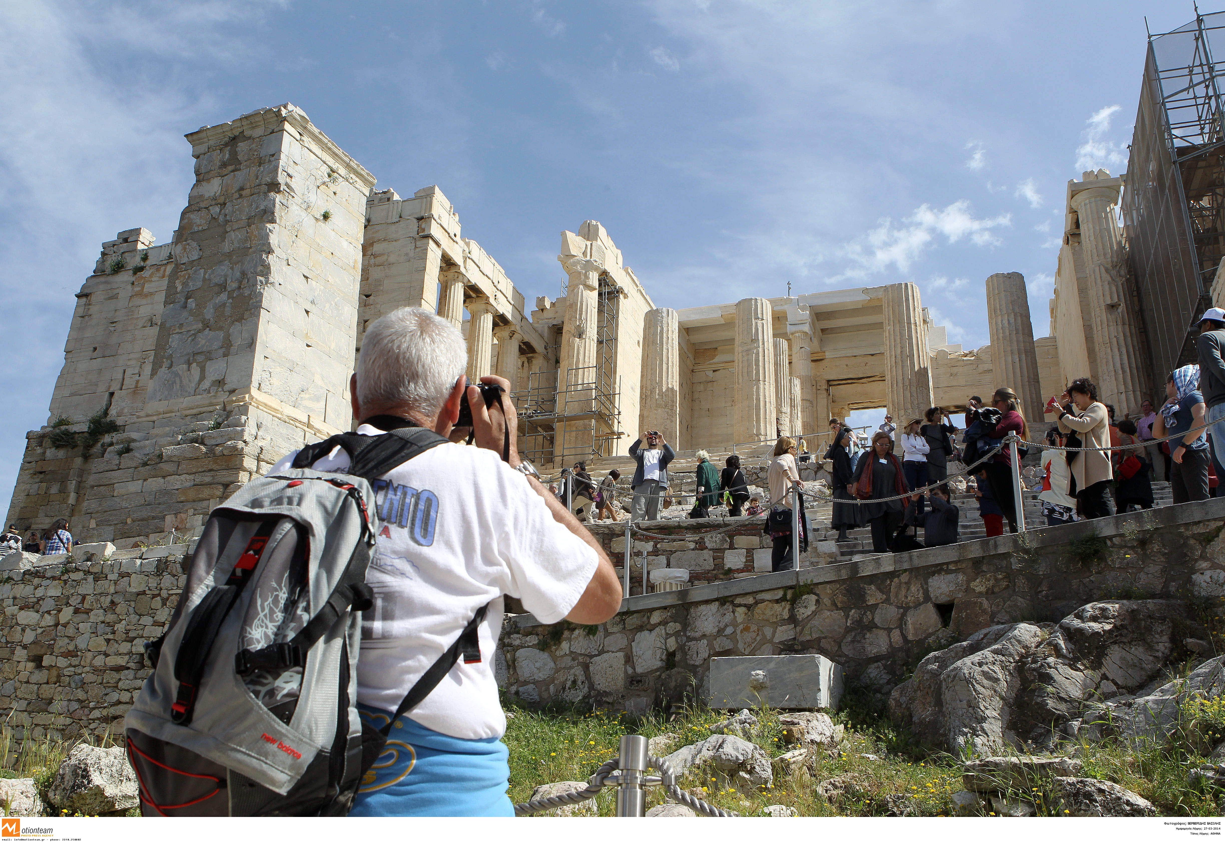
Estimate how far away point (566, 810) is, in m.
5.398
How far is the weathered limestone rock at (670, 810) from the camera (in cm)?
484.0
